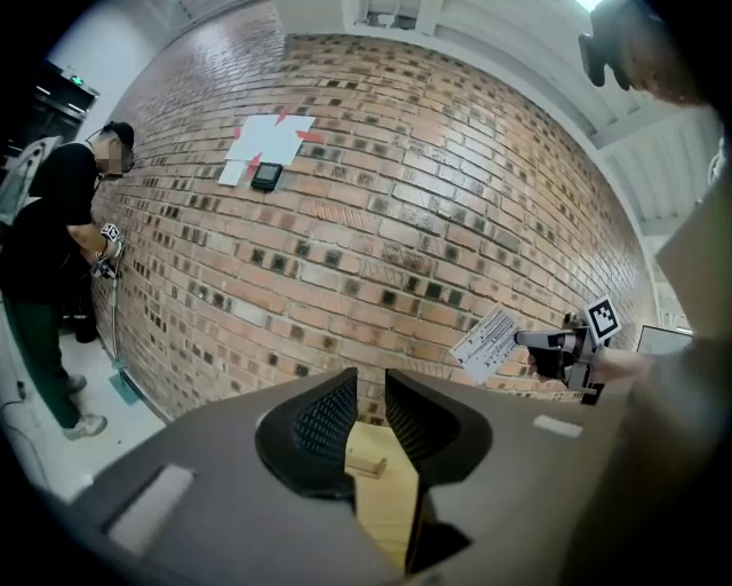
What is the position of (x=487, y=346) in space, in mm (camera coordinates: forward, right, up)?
(282, 228, -110)

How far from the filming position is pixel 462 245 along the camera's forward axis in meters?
0.48

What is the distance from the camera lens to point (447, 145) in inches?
17.84

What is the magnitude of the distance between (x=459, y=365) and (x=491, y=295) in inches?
9.94

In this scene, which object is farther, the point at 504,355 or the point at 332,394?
the point at 504,355

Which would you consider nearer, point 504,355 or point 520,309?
point 504,355

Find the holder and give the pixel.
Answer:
(366,466)

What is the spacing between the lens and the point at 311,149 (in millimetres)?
447

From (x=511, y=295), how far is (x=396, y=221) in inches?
18.41

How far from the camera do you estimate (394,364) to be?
0.50 m

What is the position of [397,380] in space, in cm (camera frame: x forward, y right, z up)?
(8.8, 1.6, -5.1)

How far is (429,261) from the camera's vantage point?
18.91 inches

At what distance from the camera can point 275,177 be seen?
0.44 metres

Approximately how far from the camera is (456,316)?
0.49 meters

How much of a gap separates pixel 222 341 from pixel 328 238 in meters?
0.51

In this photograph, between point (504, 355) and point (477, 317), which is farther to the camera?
point (477, 317)

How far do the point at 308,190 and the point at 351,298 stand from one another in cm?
34.5

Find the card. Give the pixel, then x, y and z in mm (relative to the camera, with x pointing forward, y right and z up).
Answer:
(490,343), at (281, 232, -106)

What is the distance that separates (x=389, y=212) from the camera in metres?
0.47
